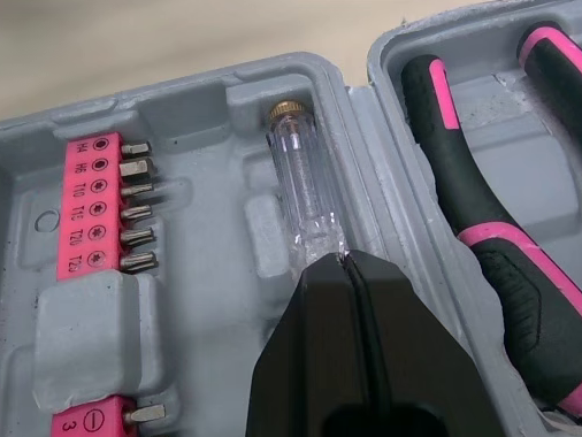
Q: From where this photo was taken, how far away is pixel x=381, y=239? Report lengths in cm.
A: 10.8 cm.
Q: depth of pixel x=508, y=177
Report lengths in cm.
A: 11.9 cm.
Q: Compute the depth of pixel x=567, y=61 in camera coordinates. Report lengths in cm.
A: 12.1 cm.
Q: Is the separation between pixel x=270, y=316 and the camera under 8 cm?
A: No.
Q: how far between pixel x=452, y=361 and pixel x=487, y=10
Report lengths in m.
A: 0.118 m.
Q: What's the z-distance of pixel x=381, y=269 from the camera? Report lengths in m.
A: 0.090 m.
